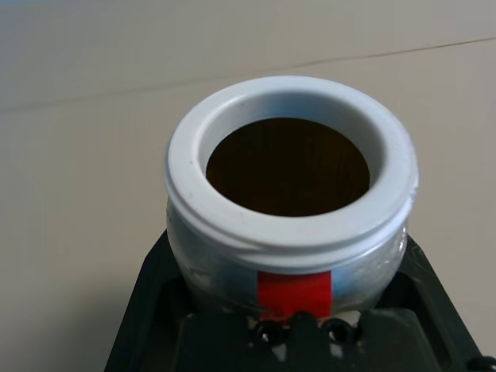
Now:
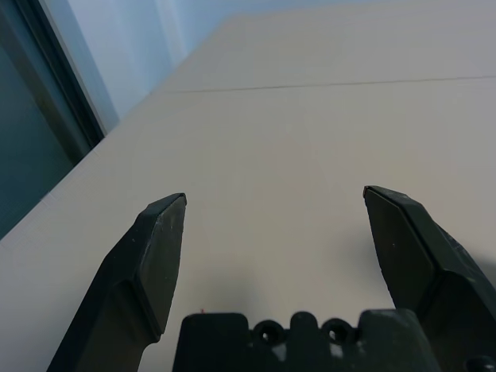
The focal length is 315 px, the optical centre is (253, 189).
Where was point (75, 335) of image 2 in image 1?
on the gripper
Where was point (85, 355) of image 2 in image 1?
on the gripper
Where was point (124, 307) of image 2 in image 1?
on the gripper
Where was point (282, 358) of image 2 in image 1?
on the gripper
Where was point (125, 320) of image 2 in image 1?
on the gripper
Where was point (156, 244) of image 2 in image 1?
on the gripper
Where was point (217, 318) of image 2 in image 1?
on the gripper
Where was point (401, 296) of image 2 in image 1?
on the gripper
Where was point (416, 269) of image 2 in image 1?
on the gripper
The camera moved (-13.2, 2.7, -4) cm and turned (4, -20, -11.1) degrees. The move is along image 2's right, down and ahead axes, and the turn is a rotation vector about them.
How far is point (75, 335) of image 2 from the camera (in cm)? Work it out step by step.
Match in image 1: it moves with the camera, so can't triangulate
Depth by eye ≈ 6.6 cm
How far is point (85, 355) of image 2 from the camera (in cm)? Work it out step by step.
Match in image 1: it moves with the camera, so can't triangulate
Depth by eye ≈ 6.3 cm
